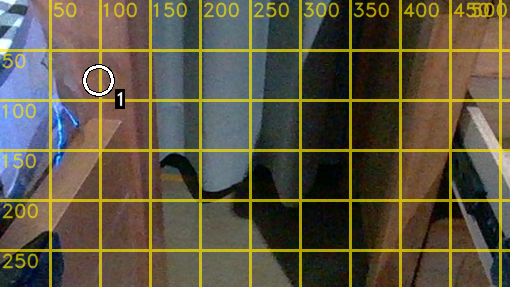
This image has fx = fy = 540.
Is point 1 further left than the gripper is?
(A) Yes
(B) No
A
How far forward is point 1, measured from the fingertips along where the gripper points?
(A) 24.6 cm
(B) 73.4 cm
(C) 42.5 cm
A
